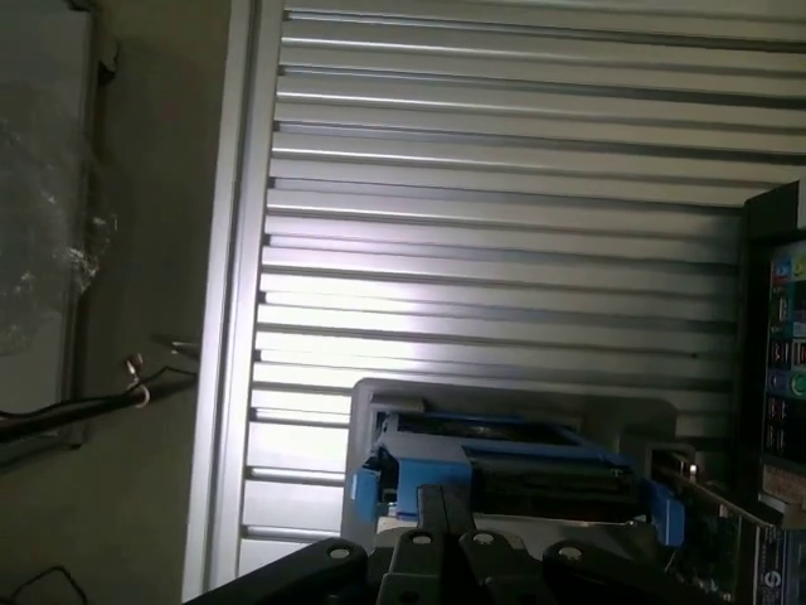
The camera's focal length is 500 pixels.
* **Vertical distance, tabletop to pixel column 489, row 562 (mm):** 235
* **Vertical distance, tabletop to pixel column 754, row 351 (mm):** 15
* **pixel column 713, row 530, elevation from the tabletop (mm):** 69
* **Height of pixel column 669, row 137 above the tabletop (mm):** 0
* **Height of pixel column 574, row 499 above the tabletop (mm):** 154
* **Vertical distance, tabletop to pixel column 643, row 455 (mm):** 42
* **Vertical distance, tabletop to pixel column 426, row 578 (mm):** 244
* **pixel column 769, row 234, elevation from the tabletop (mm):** 32
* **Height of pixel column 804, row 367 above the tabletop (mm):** 46
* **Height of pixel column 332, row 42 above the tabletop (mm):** 0
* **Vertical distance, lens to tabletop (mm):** 336
